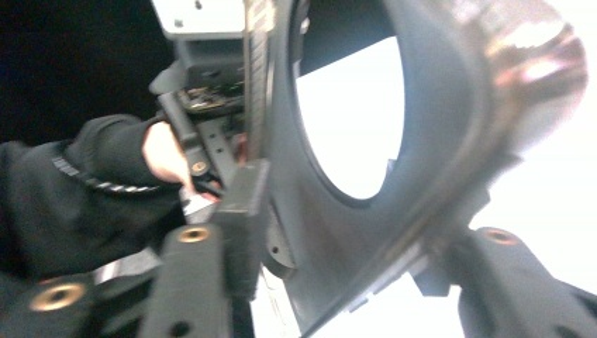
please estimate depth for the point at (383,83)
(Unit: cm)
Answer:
39.8
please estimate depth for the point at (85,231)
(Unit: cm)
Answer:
31.4
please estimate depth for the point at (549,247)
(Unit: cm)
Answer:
20.2
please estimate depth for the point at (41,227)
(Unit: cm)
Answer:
30.4
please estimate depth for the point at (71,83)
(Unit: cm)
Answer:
129.0
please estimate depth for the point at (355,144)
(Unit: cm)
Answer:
33.7
